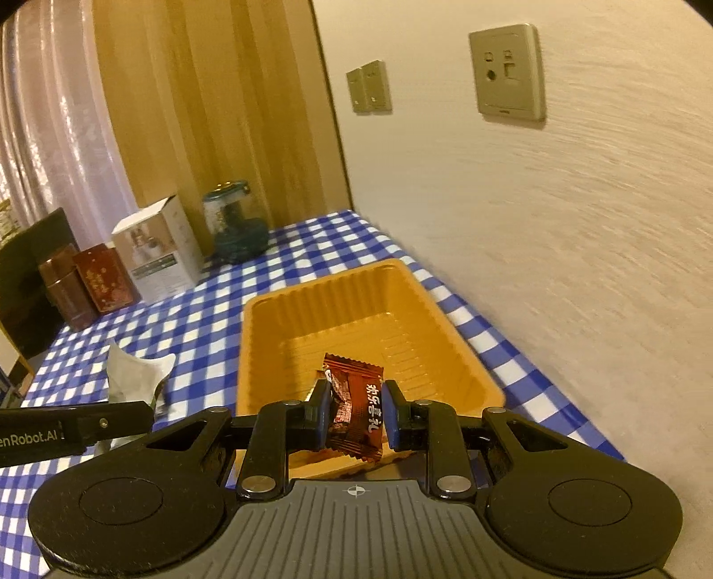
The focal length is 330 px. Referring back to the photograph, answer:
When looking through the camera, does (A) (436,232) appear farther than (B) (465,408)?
Yes

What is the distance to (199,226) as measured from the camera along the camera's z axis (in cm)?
73.2

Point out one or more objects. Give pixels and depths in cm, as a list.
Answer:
- brown candy (357, 408): 13.6 cm
- orange tray (312, 321): 45.1 cm

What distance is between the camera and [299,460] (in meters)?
0.292

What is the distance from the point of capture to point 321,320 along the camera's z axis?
453 mm

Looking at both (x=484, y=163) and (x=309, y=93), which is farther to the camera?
(x=309, y=93)

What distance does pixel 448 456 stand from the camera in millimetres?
67

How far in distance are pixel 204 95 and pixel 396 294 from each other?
61.9cm

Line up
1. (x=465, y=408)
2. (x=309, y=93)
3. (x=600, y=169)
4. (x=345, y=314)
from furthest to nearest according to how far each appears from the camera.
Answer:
(x=309, y=93)
(x=345, y=314)
(x=465, y=408)
(x=600, y=169)

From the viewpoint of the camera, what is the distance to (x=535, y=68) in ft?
0.607

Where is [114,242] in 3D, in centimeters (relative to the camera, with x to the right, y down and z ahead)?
(-50.1, -13.6, 55.2)

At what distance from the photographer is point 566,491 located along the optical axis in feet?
0.158

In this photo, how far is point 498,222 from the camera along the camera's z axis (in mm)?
326

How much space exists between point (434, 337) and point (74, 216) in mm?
1861

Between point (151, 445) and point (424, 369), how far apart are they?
326mm

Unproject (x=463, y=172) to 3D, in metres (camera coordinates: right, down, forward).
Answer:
(0.126, -0.158, 0.352)

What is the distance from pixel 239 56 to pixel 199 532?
82.6 centimetres

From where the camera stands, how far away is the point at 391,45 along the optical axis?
361 millimetres
